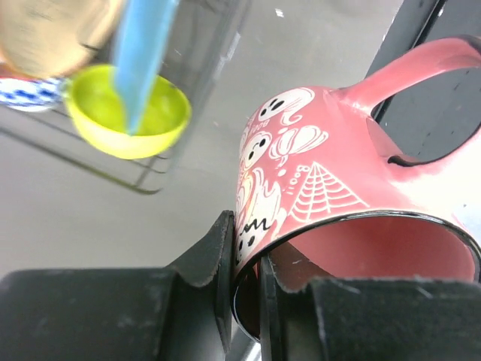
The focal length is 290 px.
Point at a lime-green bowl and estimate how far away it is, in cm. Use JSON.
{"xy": [92, 101], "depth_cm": 28.6}
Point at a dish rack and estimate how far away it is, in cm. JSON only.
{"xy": [201, 49], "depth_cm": 33.9}
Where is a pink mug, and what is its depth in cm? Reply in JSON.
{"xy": [328, 187], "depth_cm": 9.2}
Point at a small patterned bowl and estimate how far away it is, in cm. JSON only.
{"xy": [22, 94], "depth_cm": 25.6}
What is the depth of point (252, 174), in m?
0.12
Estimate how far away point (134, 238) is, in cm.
43.1
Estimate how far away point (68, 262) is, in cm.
45.2
